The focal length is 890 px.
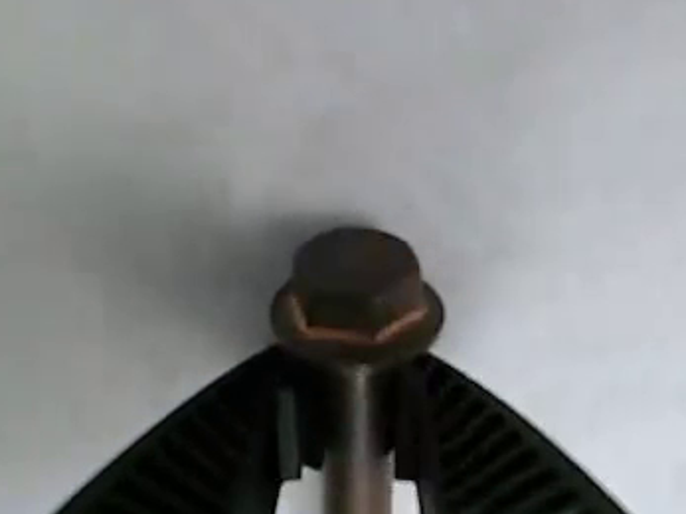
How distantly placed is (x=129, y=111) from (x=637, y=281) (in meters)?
0.078

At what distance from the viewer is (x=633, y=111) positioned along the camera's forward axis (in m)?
0.121

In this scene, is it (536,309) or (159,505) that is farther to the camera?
(536,309)

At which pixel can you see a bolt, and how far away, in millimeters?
[352,441], 125 millimeters

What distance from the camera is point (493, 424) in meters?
0.112

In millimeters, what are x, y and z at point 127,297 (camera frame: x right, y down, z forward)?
(-33, 6, 137)

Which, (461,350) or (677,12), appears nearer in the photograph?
(677,12)

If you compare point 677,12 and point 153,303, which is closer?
point 677,12

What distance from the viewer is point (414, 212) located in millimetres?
130

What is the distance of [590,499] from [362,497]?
0.142ft

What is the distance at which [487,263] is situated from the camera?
132 millimetres

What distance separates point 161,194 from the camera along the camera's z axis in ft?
0.426

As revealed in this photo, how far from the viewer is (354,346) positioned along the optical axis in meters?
0.117

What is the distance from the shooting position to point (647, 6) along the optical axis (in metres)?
0.115

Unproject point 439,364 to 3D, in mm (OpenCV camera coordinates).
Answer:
(13, 15, 121)

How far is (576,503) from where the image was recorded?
0.097 m

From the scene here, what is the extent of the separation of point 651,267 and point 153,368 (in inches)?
3.08
